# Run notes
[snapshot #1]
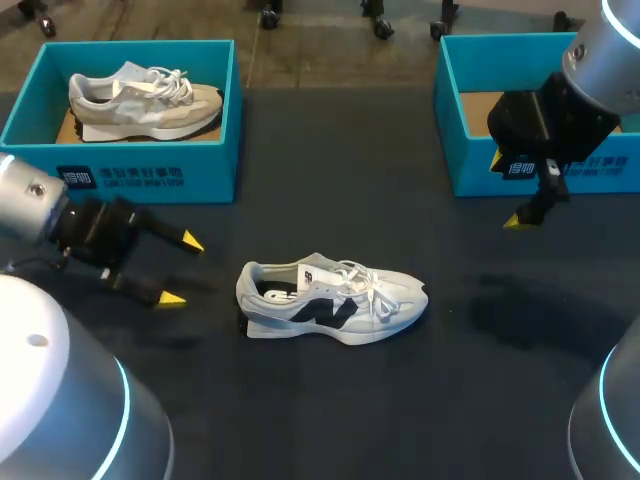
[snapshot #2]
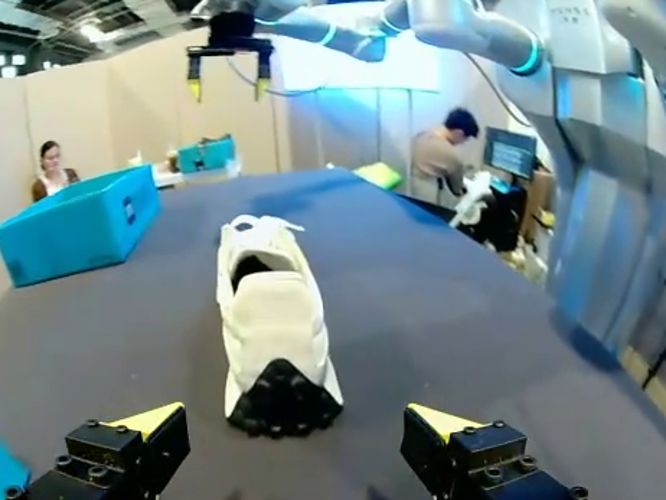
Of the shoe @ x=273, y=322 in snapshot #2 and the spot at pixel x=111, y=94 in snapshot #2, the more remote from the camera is the spot at pixel x=111, y=94 in snapshot #2.
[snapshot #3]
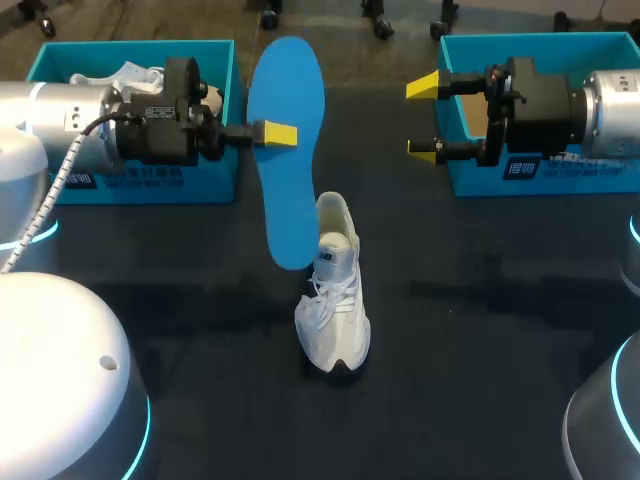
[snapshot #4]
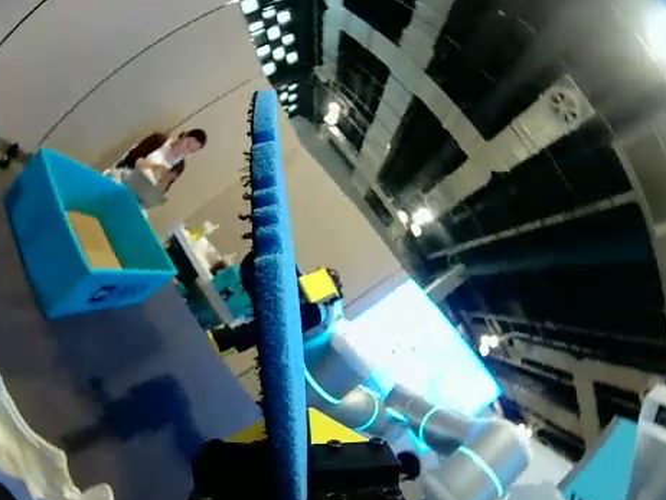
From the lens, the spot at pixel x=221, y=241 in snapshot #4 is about two hundred fifty-two centimetres away.
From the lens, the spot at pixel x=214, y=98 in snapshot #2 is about two hundred twelve centimetres away.
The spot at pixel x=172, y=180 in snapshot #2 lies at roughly one hundred sixty-six centimetres from the camera.
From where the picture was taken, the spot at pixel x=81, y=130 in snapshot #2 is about one hundred seventy-eight centimetres away.
